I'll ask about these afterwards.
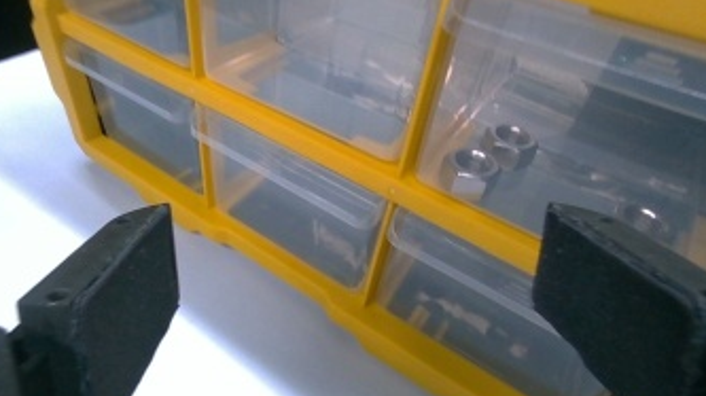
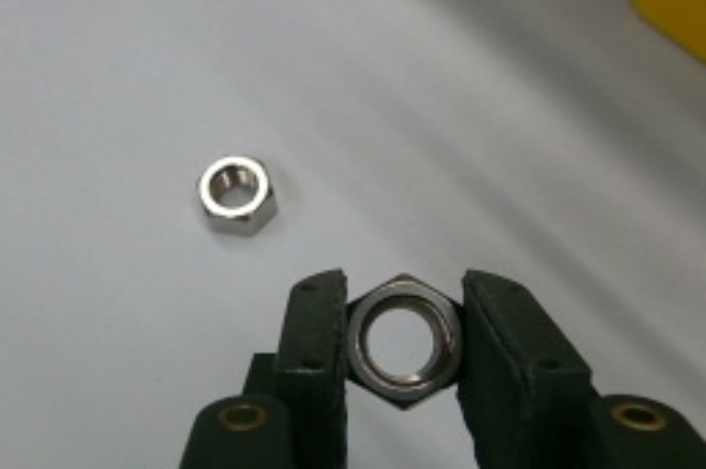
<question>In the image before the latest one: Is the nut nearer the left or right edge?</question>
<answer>Right</answer>
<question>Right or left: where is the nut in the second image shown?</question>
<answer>Left</answer>
